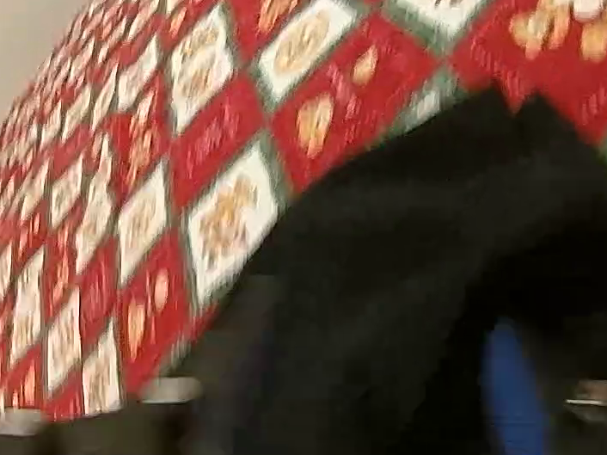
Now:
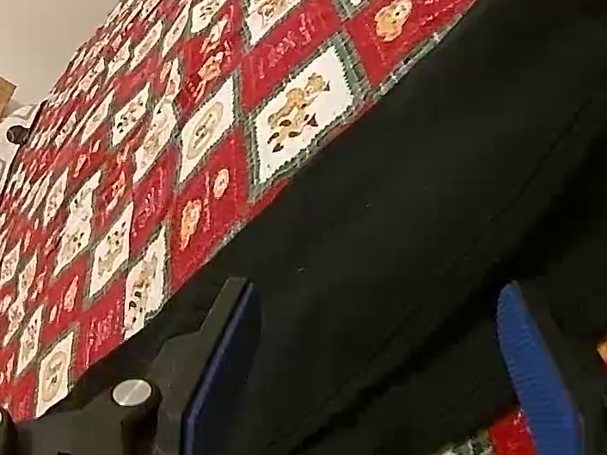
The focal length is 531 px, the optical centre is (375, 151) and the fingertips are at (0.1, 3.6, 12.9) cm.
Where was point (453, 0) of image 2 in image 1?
[374, 110]
